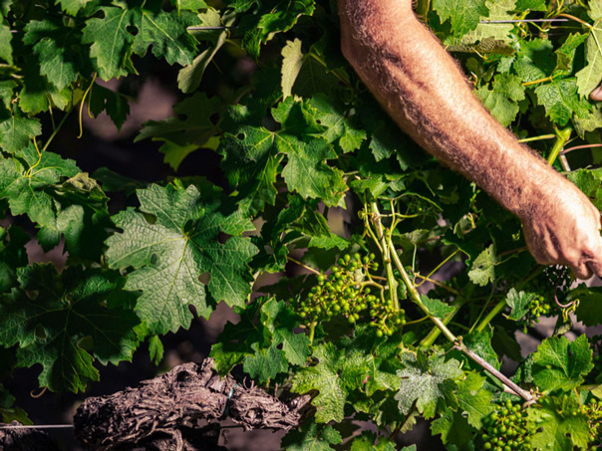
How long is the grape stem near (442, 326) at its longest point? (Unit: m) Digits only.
0.249
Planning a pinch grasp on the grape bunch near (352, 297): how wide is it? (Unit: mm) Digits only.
64
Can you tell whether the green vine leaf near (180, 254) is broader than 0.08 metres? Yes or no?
Yes
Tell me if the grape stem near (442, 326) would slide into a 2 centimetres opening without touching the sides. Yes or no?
Yes
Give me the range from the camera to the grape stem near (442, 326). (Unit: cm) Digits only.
102.0
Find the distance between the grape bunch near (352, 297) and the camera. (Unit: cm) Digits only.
99.4
